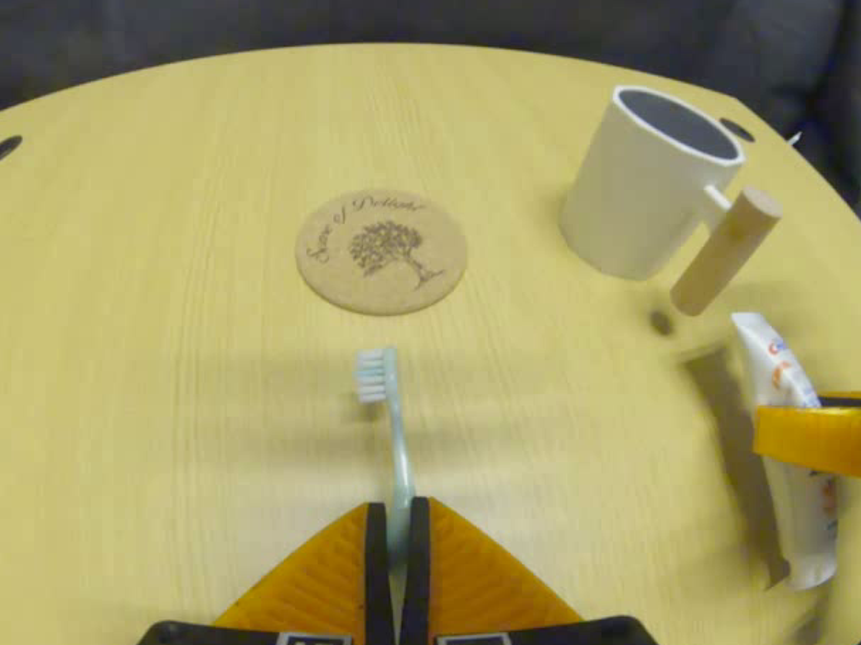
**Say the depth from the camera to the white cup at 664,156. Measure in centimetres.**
16.4 centimetres

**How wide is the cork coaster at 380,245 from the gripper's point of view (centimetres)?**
9.2 centimetres

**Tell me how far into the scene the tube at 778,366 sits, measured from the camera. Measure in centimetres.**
13.8 centimetres

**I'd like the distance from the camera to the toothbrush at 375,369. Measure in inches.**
6.8 inches

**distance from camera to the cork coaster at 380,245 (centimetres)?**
23.8 centimetres

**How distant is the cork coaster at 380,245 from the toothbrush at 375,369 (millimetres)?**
93 millimetres

